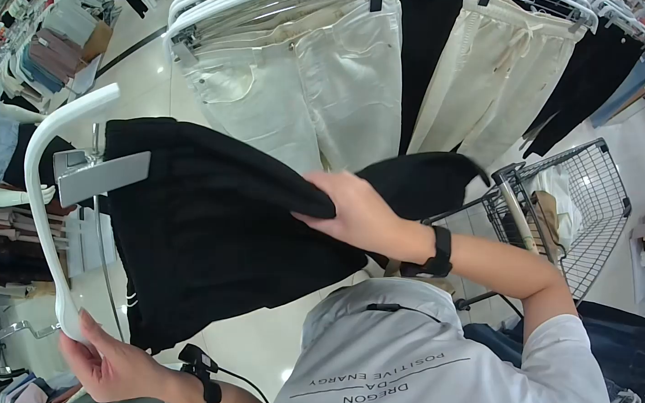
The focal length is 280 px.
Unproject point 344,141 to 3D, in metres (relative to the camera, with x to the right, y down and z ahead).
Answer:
(0.066, -0.182, 0.827)

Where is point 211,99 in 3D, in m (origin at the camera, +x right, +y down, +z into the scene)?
(-0.194, -0.184, 0.445)

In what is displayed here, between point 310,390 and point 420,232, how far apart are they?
0.230 m

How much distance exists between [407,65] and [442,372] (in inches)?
25.12

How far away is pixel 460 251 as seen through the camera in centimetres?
32.2

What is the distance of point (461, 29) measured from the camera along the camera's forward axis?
41.3 centimetres

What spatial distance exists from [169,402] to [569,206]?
142.1 cm

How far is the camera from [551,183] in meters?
0.871

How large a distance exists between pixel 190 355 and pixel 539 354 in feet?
1.436

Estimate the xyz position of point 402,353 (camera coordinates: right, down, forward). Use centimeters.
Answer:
(9.2, 17.1, 27.4)

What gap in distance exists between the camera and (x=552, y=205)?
0.819 metres

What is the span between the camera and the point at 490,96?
1.997 ft

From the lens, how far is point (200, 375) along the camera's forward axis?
0.309m

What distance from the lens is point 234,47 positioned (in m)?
0.354

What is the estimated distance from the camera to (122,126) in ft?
0.378

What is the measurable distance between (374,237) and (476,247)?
138 mm

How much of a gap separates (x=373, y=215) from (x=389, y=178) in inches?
7.19

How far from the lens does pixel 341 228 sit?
34.0 centimetres
